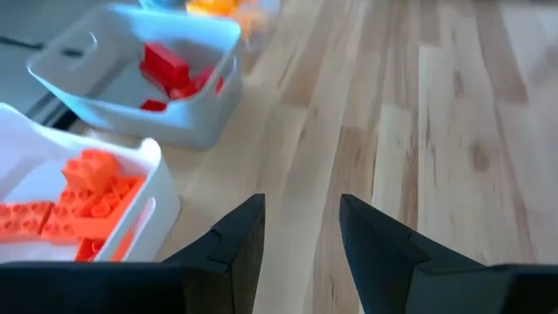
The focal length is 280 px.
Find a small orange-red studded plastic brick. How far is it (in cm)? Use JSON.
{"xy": [23, 216], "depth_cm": 24.8}
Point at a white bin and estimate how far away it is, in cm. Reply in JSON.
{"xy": [98, 83], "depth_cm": 35.9}
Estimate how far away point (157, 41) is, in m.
0.361
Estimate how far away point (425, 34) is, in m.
0.430
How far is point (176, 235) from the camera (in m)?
0.261
